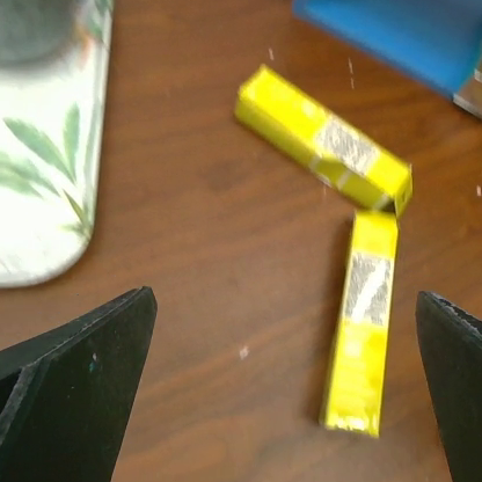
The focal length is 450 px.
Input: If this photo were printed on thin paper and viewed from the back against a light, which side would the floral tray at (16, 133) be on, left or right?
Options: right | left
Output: right
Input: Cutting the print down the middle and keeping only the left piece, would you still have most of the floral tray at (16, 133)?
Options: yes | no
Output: yes
